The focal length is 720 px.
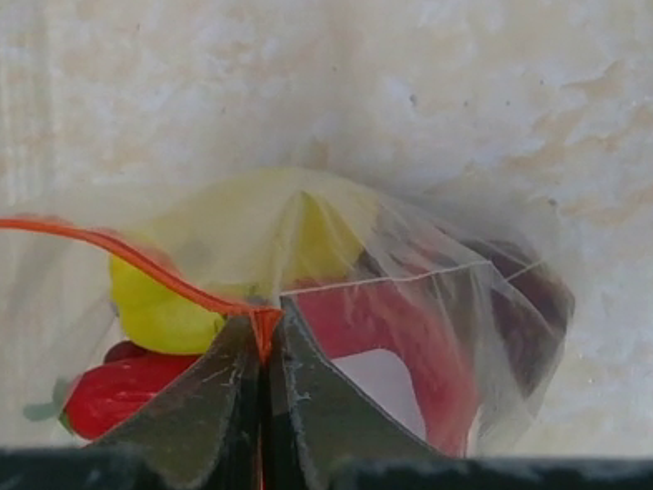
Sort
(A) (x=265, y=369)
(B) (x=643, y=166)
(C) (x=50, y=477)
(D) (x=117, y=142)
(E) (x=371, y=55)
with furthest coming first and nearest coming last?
(D) (x=117, y=142) → (E) (x=371, y=55) → (B) (x=643, y=166) → (A) (x=265, y=369) → (C) (x=50, y=477)

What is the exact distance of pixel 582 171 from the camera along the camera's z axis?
339 mm

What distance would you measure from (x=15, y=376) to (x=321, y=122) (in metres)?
0.228

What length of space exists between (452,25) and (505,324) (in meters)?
0.148

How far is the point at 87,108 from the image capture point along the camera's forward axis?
0.403 metres

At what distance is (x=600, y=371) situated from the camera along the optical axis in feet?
1.096

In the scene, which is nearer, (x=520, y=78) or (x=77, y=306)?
(x=520, y=78)

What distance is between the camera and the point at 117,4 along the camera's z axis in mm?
402

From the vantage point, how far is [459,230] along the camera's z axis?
35.0cm

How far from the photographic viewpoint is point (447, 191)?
35.4 cm

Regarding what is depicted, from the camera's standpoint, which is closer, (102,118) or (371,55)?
(371,55)

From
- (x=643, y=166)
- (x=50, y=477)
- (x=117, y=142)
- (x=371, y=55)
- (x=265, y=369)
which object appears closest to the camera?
(x=50, y=477)

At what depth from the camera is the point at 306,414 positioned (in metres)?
0.087

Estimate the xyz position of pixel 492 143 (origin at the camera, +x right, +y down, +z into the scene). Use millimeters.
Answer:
(80, -49, 349)

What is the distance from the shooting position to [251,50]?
38.1 cm

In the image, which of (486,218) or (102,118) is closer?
(486,218)

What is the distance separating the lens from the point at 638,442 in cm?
32.9

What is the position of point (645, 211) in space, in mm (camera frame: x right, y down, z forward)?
(144, -15, 332)

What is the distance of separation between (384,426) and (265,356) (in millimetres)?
34

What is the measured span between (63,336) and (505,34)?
286 millimetres

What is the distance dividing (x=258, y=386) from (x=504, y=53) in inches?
11.24

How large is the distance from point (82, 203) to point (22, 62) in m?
0.097

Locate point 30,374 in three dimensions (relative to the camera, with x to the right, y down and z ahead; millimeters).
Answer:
(-170, 74, 405)
